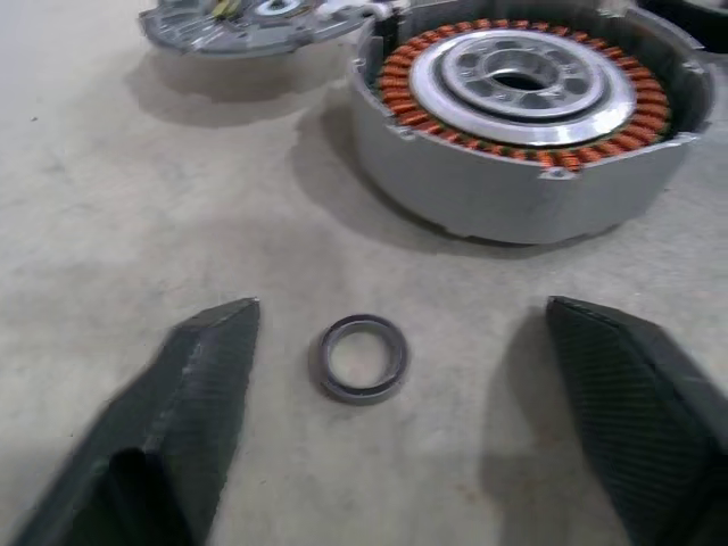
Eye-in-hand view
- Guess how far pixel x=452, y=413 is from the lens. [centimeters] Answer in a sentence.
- The camera sees pixel x=452, y=413 at a depth of 9.2 centimeters.
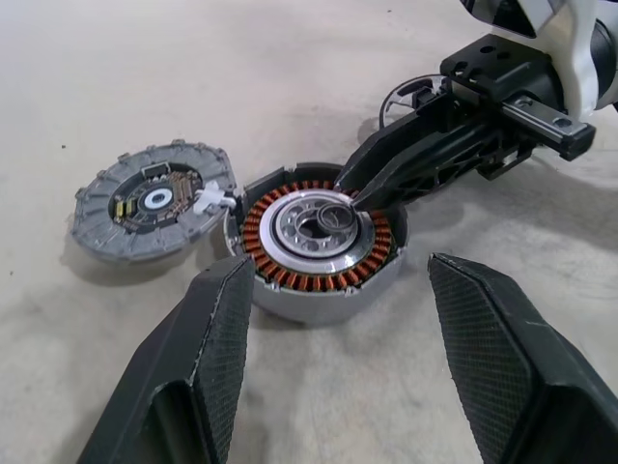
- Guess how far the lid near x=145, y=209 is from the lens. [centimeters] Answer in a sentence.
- The camera sees the lid near x=145, y=209 at a depth of 20.9 centimeters.
